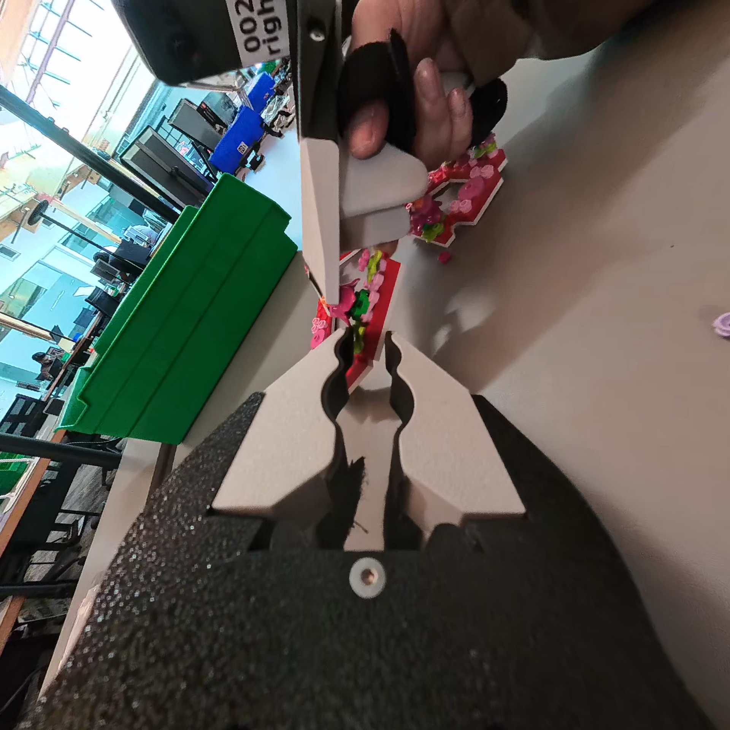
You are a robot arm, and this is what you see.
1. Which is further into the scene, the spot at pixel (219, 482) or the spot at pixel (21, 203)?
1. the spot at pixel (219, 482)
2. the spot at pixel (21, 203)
2.
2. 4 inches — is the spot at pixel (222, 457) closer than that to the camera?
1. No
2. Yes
2.
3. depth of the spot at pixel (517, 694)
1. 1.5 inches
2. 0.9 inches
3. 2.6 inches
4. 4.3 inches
1.
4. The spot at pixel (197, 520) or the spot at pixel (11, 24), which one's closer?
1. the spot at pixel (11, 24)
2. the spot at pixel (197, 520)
2.
